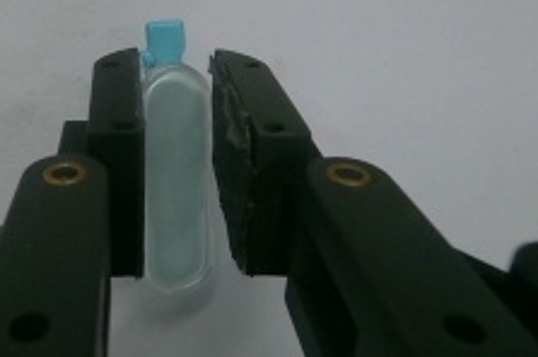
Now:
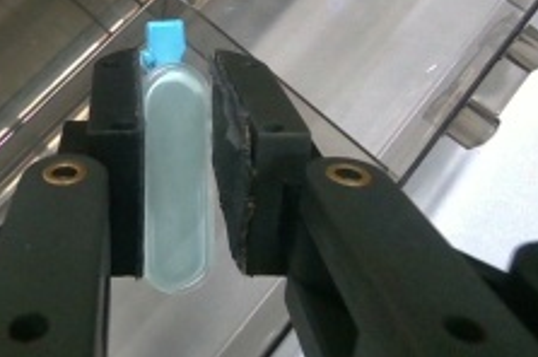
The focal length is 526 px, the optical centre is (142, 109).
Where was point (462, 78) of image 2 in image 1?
out of view
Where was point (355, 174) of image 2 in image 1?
on the gripper
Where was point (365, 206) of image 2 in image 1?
on the gripper
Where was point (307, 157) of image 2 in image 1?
on the gripper
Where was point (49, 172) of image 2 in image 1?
on the gripper
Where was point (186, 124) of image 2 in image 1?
moved
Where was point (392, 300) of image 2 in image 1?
on the gripper
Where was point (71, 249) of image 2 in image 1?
on the gripper
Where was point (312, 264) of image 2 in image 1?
on the gripper
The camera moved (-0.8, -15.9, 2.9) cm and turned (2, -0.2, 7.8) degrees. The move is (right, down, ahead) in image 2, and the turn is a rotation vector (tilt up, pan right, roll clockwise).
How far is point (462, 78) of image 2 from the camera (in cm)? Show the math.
Match in image 1: out of view, so can't triangulate
Depth by eye ~ 16.9 cm
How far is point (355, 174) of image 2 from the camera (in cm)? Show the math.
Match in image 1: it moves with the camera, so can't triangulate
Depth by eye ~ 7.8 cm
